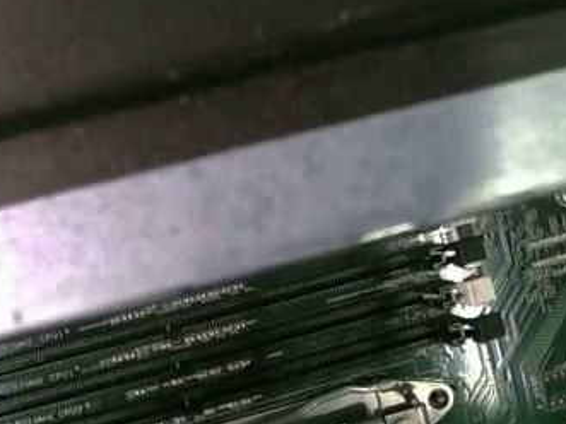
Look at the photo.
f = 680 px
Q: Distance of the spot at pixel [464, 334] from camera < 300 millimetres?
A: yes
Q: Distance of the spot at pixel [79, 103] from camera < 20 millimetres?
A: no
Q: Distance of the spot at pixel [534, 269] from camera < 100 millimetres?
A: no
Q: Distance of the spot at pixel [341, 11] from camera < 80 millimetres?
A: yes
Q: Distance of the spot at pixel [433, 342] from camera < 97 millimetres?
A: no
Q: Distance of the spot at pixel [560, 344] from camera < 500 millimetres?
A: yes
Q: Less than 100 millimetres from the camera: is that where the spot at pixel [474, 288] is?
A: no
